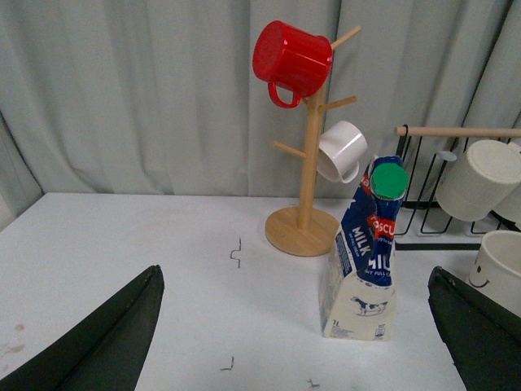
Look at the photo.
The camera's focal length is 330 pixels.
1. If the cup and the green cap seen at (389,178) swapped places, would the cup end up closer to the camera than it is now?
yes
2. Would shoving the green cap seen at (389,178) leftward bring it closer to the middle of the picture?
yes
